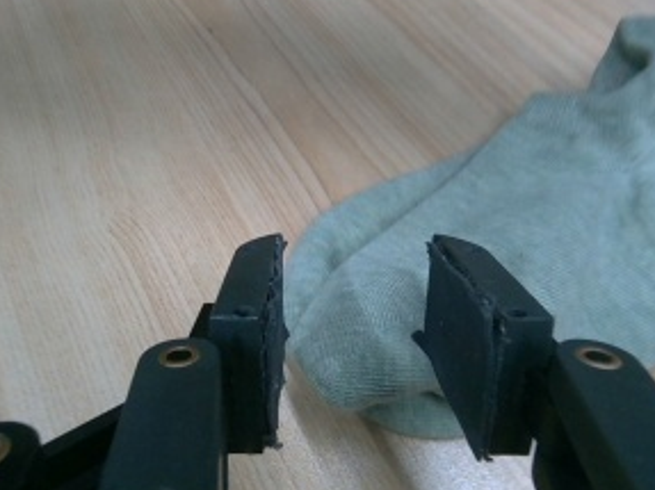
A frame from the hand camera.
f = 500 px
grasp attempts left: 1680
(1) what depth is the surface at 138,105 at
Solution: approximately 181 millimeters
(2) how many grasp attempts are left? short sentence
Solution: There are 1680 grasp attempts left.
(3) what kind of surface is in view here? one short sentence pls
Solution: It's a light surface with a wood-grain look.
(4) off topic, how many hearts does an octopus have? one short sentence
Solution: An octopus has three hearts.
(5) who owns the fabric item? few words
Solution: Can't tell from the photo.
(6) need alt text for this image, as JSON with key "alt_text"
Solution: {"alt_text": "Black gripper fingers open around a piece of soft grey-green fabric"}
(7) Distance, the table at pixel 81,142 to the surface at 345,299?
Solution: approximately 117 millimeters
